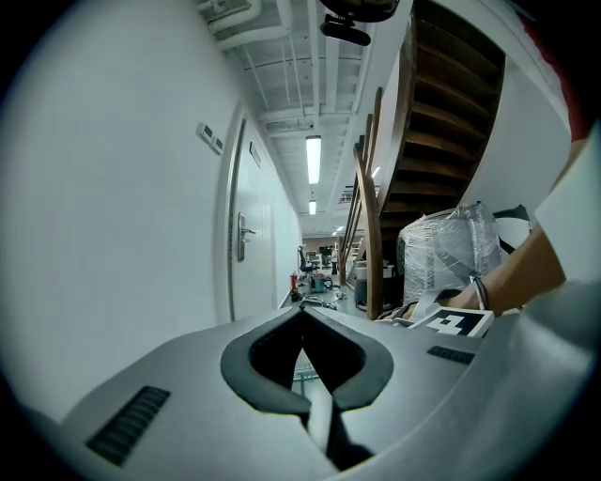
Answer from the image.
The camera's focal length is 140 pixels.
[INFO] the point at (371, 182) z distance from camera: 1831mm.
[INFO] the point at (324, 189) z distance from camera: 3228mm.
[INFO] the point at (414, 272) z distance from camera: 1010mm.
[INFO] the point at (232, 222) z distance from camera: 1079mm.
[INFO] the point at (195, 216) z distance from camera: 721mm.
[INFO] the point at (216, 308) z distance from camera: 843mm.
